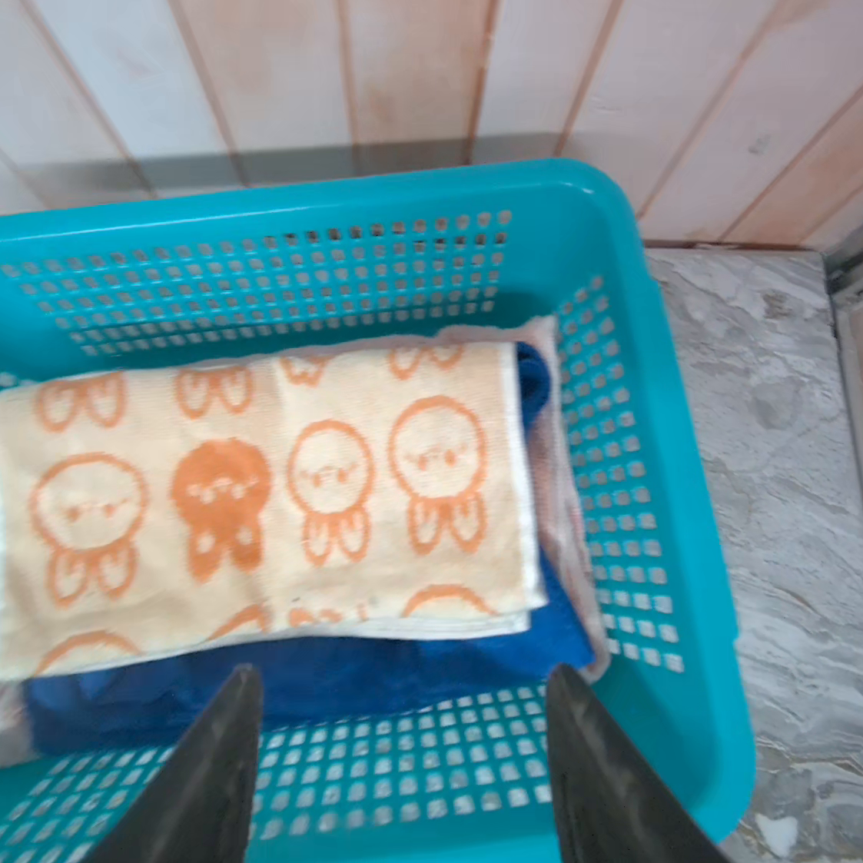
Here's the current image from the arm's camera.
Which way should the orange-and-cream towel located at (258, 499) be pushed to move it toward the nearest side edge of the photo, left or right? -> left
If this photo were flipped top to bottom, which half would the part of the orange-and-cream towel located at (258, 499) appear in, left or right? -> left
